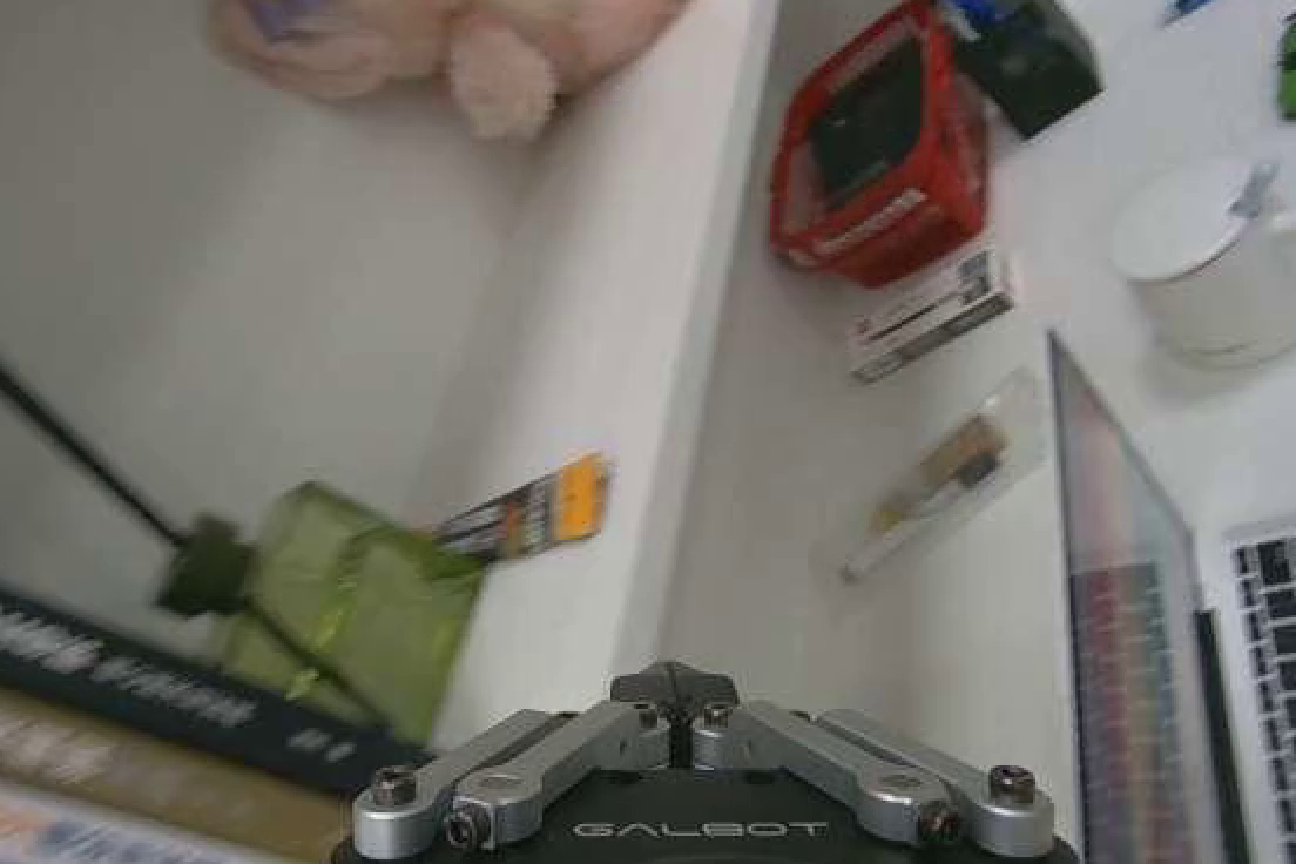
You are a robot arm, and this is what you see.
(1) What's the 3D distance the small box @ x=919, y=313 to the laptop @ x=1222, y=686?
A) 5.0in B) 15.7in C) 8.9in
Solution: B)
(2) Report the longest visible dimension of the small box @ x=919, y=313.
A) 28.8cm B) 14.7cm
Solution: B)
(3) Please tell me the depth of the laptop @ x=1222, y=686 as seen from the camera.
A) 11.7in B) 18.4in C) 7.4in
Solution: B)
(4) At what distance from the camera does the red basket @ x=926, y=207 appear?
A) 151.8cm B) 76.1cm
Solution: B)
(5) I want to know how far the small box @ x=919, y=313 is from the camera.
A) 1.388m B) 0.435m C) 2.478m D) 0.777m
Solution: D)
